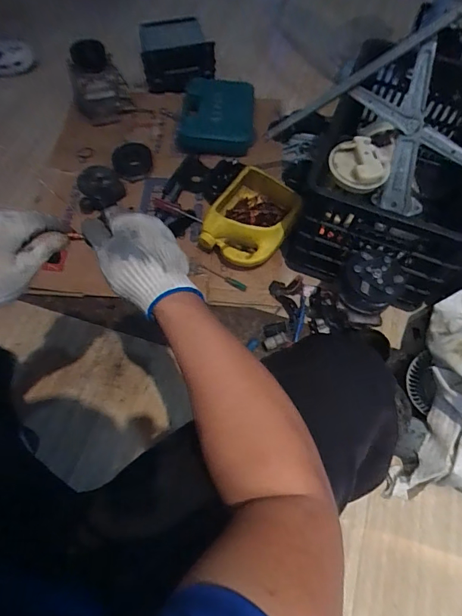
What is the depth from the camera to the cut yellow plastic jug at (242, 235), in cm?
92.3
